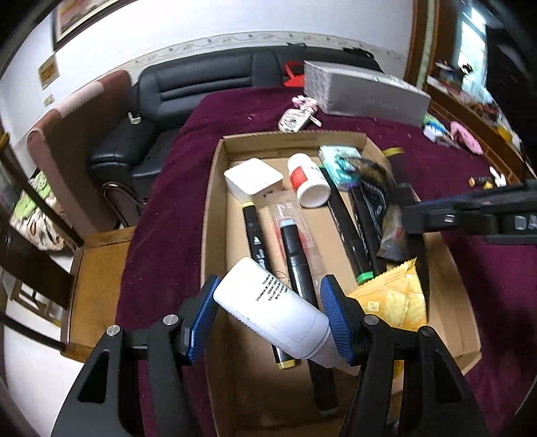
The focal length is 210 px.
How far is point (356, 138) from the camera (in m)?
0.25
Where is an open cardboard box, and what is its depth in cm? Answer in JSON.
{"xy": [292, 138], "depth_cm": 24.4}
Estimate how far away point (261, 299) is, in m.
0.09
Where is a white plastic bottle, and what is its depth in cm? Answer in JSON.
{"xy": [279, 319], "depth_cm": 8.3}
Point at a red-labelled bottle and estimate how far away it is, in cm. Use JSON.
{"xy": [307, 183], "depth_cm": 18.2}
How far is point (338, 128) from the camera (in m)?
0.33
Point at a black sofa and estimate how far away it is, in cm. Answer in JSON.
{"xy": [208, 84], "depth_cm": 102.6}
